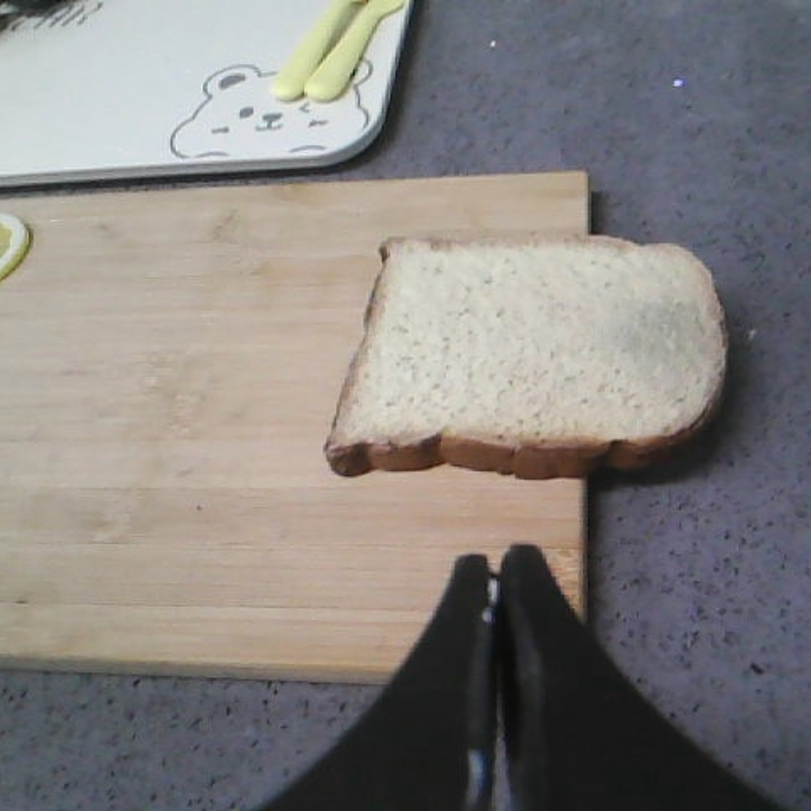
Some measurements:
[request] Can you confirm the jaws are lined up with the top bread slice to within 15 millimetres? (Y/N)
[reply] N
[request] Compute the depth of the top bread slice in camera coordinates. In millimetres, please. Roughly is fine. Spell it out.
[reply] three hundred three millimetres
